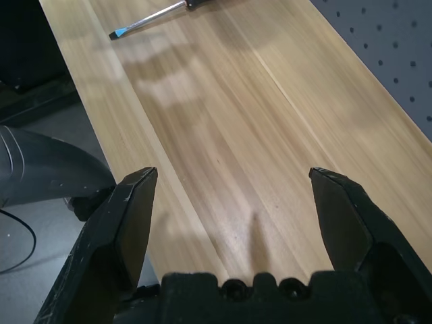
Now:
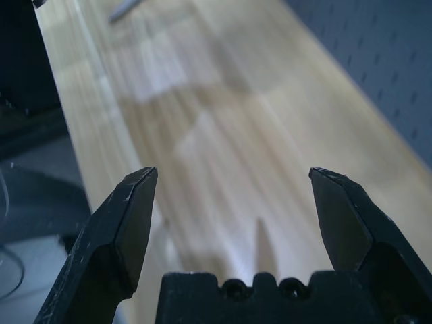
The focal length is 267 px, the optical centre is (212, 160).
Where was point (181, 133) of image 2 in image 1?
[183, 89]
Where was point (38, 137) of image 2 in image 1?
[32, 112]
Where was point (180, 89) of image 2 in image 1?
[179, 47]
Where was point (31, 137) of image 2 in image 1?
[26, 112]
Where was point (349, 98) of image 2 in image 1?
[338, 49]
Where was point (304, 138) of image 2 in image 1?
[296, 88]
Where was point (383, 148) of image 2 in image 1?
[368, 94]
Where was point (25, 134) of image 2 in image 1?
[20, 109]
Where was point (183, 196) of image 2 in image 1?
[190, 145]
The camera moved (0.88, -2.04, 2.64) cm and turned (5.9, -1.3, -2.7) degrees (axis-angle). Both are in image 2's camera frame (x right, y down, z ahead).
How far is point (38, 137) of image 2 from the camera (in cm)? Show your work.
In image 1: (32, 112)
Lens distortion: small
Without the rotation = (32, 112) rotated by (-5.9, 1.3, 2.7) degrees = (45, 132)
Parallax in x = 45 - 38 = 7 px, too small to triangulate
Depth ≈ 89.9 cm
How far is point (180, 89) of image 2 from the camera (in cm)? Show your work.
In image 1: (179, 47)
Lens distortion: small
Without the rotation = (179, 47) rotated by (-5.9, 1.3, 2.7) degrees = (191, 77)
Parallax in y = 77 - 89 = -12 px
Pixels from centre = 77 - 160 = -83 px
Depth = (focal length · move down - pixels from centre · move ahead) / parallax = (267 · (-2.04) - (-83) · 2.64) / (-12) = (-544.68 - (-219.12)) / (-12) = -325.56 / (-12) = 27.1 cm
